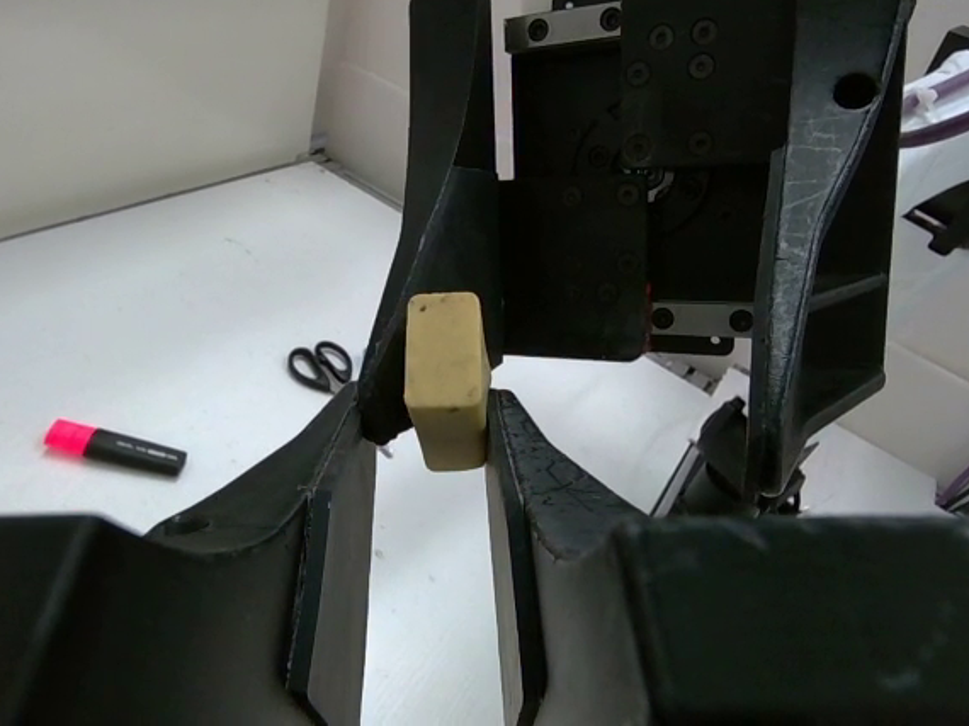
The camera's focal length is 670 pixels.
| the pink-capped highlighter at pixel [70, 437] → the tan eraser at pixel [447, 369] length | 51.5 cm |
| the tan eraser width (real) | 1.4 cm |
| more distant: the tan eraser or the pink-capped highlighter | The pink-capped highlighter |
